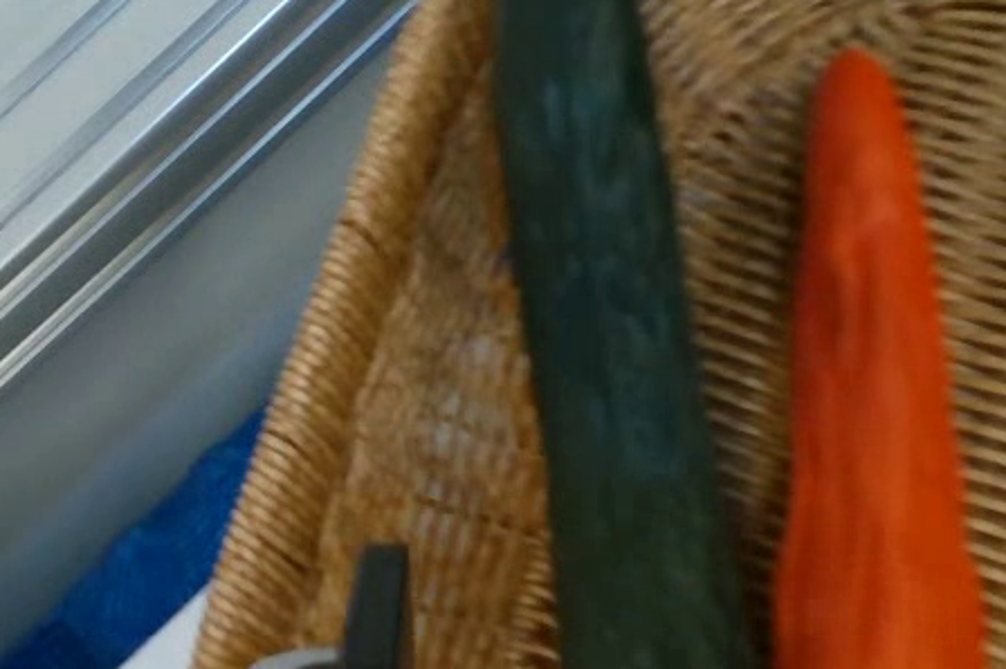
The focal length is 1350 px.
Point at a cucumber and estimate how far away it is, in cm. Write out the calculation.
Location: (661, 661)
Endpoints: (522, 315), (684, 293)
Span in pixels = sqrt((684 - 522)^2 + (315 - 293)^2) = 163 px
Real span: about 3.3 cm
Distance from the camera = focal length * real span / span in pixels = 1350 * 3.3 / 163 = 27.3 cm
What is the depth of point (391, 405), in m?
0.296
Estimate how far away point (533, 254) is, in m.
0.274
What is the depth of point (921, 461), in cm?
27.7
